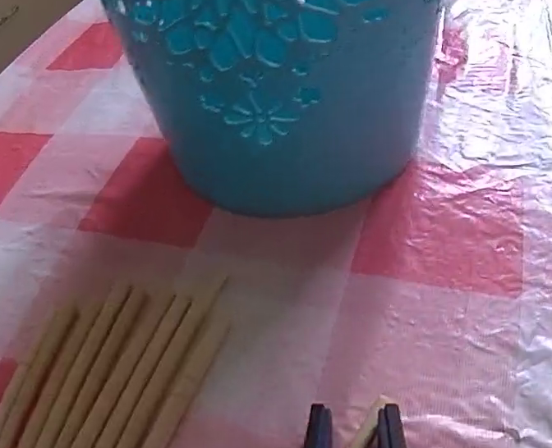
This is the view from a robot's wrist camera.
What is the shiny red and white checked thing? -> A plastic-looking tablecloth
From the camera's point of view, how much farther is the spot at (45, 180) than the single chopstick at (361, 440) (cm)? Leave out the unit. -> 9.7
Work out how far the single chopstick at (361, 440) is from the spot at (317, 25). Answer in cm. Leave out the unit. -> 10.5
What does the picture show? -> A blue pot with a raised flower design stands on a red and white checked tablecloth near a row of thin tan sticks.
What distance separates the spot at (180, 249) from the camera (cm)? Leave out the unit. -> 17.4
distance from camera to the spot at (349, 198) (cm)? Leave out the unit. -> 17.2
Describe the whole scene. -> A blue container with raised floral decoration sits on a shiny, wrinkled red and white checked covering. Several thin tan sticks lie side by side at the lower left. At the bottom edge, two dark gripper tips are on either side of another stick.
